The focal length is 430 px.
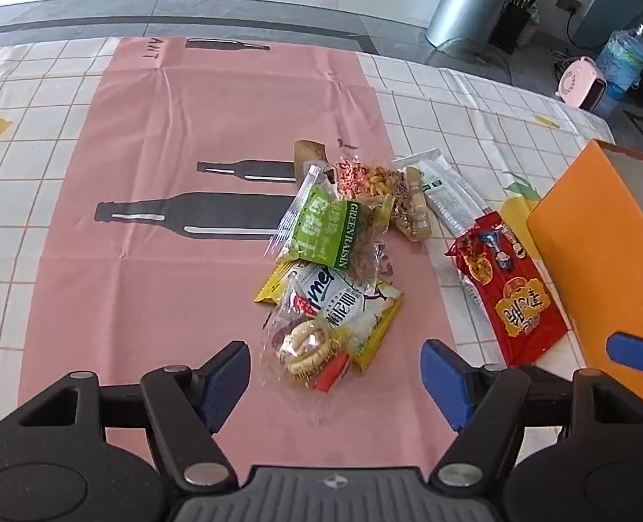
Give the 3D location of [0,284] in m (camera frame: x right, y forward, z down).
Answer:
(-0.223, 0.238, 0.018)

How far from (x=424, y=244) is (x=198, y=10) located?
140.0cm

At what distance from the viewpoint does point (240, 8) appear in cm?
136.7

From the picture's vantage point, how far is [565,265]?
34.6 centimetres

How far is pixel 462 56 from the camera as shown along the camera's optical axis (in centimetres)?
154.9

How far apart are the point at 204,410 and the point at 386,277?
9.31 inches

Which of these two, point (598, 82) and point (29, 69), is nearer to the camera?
point (29, 69)

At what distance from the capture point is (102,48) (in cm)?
40.7

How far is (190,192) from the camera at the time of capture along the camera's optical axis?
321mm

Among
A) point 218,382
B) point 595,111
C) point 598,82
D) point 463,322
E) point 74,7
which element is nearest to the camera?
point 218,382

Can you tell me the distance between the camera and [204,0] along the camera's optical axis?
53.26 inches

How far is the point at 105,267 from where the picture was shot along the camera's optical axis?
0.269m

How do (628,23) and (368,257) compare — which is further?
(628,23)

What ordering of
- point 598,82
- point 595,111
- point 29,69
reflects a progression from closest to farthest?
point 29,69, point 598,82, point 595,111

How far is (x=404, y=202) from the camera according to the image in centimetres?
35.0

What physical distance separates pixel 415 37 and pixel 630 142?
45.88 inches

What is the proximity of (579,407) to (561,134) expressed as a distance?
58.4 centimetres

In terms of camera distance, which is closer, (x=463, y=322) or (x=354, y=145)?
(x=463, y=322)

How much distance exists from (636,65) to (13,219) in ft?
8.657

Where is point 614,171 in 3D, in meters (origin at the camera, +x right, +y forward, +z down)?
(0.239, 0.287, -0.071)

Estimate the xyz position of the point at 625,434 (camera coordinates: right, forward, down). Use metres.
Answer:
(0.056, 0.060, 0.033)

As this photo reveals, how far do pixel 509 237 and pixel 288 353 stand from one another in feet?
0.692

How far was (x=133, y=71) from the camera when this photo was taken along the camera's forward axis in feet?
1.271
